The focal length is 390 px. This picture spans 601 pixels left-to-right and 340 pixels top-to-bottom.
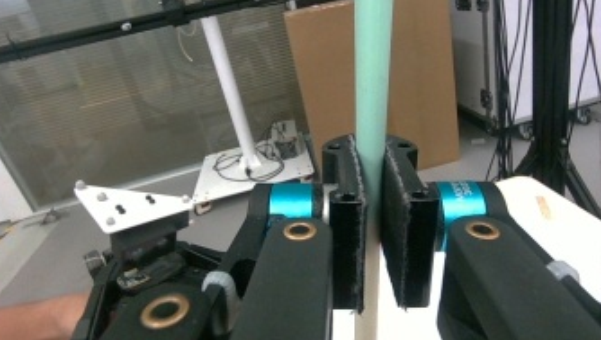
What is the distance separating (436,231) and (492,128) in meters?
2.183

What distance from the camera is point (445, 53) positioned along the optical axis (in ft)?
5.721

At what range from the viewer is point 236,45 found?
2.236 m

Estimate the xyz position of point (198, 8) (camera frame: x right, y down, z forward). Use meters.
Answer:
(-0.253, -0.406, 0.976)

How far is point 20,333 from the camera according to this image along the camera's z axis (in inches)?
14.00

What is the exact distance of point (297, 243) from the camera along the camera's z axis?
6.6 cm

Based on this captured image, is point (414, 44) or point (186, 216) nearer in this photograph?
point (186, 216)

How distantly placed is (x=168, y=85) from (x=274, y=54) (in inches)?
25.68

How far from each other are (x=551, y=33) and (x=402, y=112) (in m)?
0.785

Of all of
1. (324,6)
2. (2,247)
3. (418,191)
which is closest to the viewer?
(418,191)

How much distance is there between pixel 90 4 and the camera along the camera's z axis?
6.896 feet

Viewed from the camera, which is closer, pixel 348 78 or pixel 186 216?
pixel 186 216

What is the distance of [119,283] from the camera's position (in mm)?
297

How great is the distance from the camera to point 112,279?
0.297m

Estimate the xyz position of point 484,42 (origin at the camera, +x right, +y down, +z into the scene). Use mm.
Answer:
(900, -623, 1822)

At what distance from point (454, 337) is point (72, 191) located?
2.855 metres

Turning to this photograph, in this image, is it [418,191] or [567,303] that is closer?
[567,303]

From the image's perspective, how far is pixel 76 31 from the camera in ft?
3.130

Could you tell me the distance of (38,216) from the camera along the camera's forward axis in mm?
2565

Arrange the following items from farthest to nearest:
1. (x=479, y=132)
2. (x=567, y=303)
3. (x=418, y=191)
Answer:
(x=479, y=132) > (x=418, y=191) > (x=567, y=303)

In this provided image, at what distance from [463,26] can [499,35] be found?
3.102 feet

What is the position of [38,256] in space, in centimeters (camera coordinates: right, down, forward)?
(-134.6, 44.4, 210.5)

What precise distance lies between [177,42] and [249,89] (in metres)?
0.477
